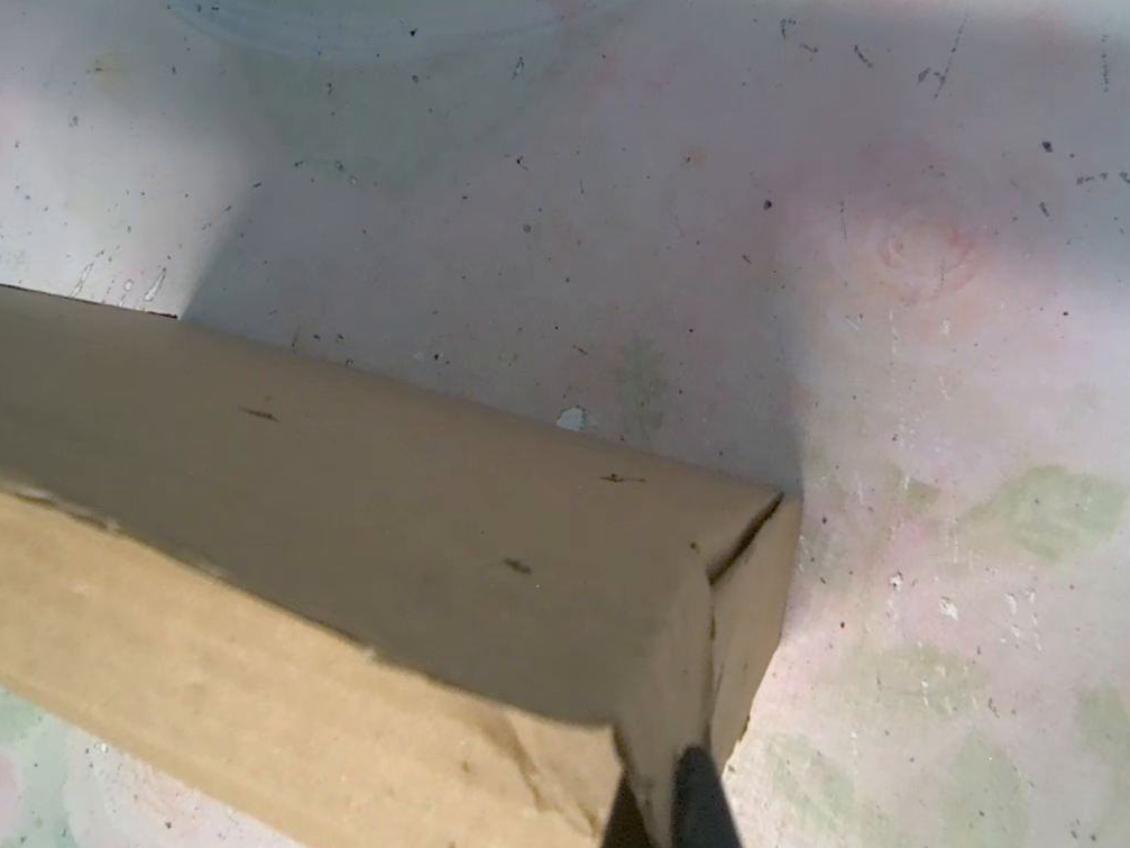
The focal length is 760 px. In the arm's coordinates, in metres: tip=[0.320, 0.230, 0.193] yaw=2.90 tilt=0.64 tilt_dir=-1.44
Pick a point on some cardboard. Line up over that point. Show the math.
Cardboard: at (121, 550)
Where the gripper would land: (698, 718)
Offset right in the image ≈ -0.070 m
Offset up in the image ≈ 0.027 m
Image right, in the arm's axes = (cos(yaw), sin(yaw)) = (cos(2.90), sin(2.90)) = (-0.971, 0.239)
Image up, in the arm's axes = (-sin(yaw), cos(yaw)) = (-0.239, -0.971)
Move = offset right · image right + offset up · image up = -0.070 · (-0.971, 0.239) + 0.027 · (-0.239, -0.971) = (0.062, -0.043) m
New position = tip + move = (0.320, 0.230) + (0.062, -0.043) = (0.382, 0.187) m
Length of the move = √(0.062² + (-0.043)²) = 0.075 m
Lined up before moving (within 0.02 m)? 0.075 ≥ 0.02, so no
